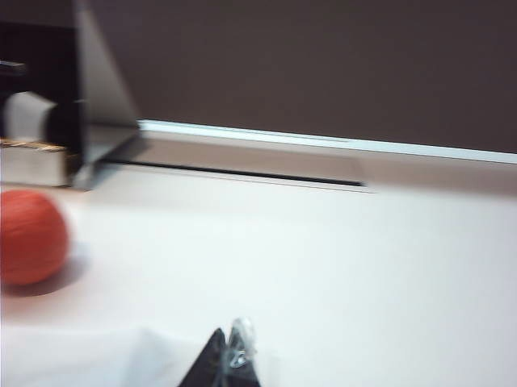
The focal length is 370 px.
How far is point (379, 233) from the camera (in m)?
0.410
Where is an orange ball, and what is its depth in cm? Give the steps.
Location: (31, 236)
Opposite edges: (35, 190), (35, 283)
Apparent size = 283 - 190 = 93 px
Physical size ≈ 7.2 cm
Distance from the camera = focal length × physical size / apparent size = 370 × 7.2 / 93 = 28.6 cm
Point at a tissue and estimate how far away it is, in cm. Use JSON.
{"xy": [97, 359], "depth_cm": 24.3}
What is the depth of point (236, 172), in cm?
51.8
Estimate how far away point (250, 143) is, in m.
0.615
